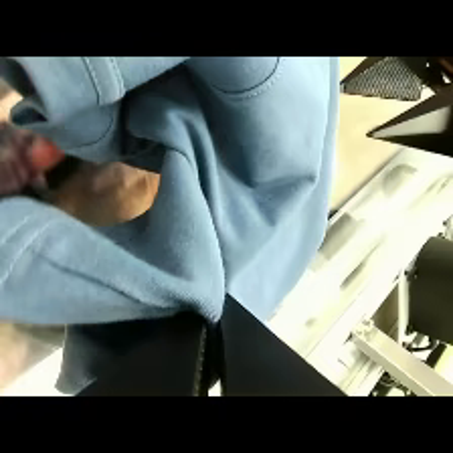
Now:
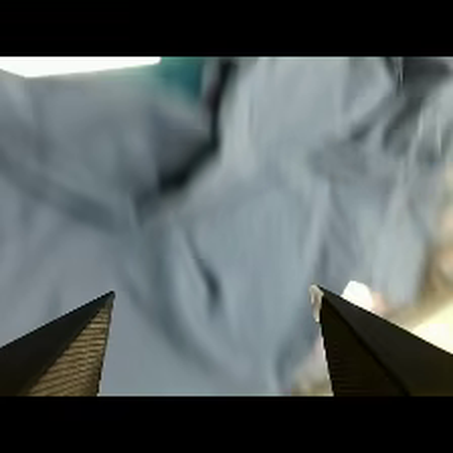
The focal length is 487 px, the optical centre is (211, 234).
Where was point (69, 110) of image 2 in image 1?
out of view
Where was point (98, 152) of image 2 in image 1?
out of view
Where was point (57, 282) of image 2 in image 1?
out of view
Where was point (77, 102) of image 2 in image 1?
out of view
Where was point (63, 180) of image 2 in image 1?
out of view
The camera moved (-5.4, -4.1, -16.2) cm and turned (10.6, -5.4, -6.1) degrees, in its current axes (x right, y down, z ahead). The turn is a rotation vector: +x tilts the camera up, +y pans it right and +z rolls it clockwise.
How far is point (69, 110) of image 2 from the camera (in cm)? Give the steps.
Same point in image 1: out of view, so can't triangulate
Depth: about 33.0 cm
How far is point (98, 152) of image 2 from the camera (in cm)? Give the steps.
Same point in image 1: out of view, so can't triangulate
Depth: about 34.9 cm
